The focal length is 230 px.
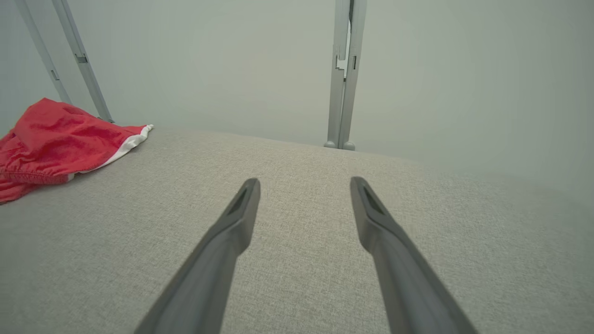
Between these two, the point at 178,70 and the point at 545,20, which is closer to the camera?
the point at 545,20

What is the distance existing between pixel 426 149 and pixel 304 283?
588mm

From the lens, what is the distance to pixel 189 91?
0.725m

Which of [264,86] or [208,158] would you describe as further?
[264,86]

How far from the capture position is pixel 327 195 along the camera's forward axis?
28.1 centimetres

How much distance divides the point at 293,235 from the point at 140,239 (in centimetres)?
15.2

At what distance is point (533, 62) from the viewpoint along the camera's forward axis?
470mm

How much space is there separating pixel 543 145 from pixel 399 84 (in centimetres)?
39.3

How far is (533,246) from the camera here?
0.738 feet

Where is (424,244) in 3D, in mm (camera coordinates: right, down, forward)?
(126, 78, 223)

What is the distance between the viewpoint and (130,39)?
686 mm

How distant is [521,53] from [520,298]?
54.8 cm

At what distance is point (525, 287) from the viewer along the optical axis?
18.7cm

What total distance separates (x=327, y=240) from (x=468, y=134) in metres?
0.572

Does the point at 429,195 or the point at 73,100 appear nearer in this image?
the point at 429,195

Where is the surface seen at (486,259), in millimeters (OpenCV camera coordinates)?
(180, 89, 210)

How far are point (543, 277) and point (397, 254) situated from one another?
0.242m

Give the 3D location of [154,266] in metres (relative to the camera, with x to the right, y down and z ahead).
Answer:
(-0.125, 0.090, 0.198)

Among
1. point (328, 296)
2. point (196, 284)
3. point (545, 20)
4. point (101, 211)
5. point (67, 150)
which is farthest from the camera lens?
point (545, 20)

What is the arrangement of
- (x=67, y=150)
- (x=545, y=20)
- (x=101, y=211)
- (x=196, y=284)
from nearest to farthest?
(x=196, y=284) < (x=101, y=211) < (x=67, y=150) < (x=545, y=20)

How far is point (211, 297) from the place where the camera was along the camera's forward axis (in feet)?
0.202

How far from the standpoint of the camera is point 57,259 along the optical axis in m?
0.202

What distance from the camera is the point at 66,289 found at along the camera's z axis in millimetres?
179
